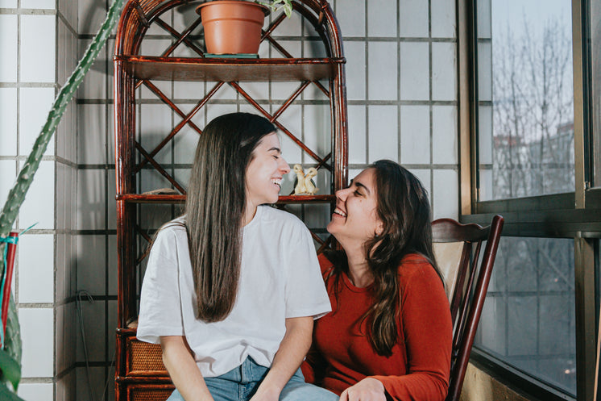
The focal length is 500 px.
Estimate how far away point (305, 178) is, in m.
2.115
